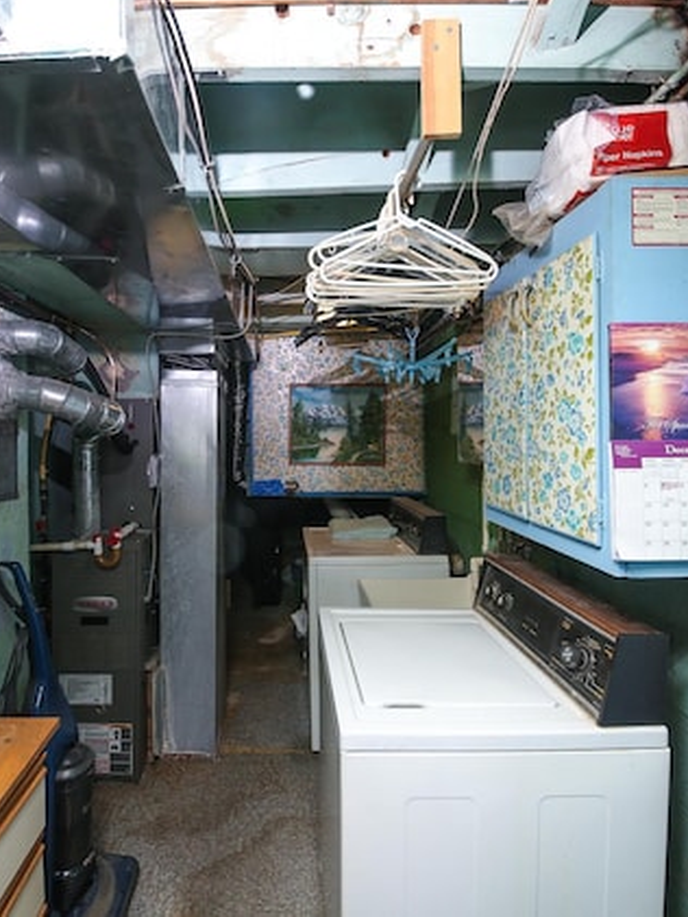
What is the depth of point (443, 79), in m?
0.889
